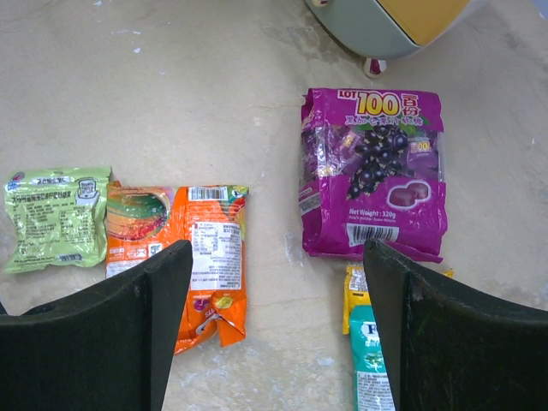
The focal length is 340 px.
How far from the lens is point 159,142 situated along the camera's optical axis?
1.126ft

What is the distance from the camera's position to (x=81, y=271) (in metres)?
0.309

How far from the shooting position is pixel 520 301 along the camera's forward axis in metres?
0.356

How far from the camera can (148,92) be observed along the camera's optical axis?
35.3 centimetres

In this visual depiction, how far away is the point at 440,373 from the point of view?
0.080 meters

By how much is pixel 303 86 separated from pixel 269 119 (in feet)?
0.186

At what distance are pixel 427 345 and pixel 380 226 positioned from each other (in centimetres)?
22.6

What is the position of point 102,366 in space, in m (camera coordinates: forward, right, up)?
(0.075, -0.040, -0.035)

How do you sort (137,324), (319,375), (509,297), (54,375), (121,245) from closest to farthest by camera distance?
(54,375)
(137,324)
(121,245)
(319,375)
(509,297)

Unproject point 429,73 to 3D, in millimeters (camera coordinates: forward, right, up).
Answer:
(401, 180, 165)

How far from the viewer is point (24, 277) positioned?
30.3 centimetres

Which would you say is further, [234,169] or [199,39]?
[199,39]

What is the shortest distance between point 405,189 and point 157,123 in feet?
0.833

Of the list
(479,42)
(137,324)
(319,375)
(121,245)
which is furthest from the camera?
(479,42)

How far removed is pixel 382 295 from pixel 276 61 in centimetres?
32.6

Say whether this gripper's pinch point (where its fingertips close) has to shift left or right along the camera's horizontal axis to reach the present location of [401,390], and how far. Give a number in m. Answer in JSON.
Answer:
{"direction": "right", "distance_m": 0.040}

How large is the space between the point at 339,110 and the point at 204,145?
0.141 m

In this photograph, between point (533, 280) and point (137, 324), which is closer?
point (137, 324)

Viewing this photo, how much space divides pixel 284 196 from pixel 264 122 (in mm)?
84

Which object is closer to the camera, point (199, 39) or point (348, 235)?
point (348, 235)

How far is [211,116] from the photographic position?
356mm

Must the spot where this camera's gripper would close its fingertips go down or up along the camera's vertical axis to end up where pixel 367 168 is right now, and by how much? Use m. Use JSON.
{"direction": "up", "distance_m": 0.053}

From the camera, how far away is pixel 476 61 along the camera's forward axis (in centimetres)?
41.3

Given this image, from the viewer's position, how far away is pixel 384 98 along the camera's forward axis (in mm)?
320

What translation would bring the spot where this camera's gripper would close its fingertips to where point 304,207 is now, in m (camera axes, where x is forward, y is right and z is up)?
(0.176, 0.025, 0.018)

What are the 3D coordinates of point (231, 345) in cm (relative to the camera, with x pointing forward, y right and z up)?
(31.3, -4.5, -12.6)

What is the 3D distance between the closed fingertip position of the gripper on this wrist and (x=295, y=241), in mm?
192
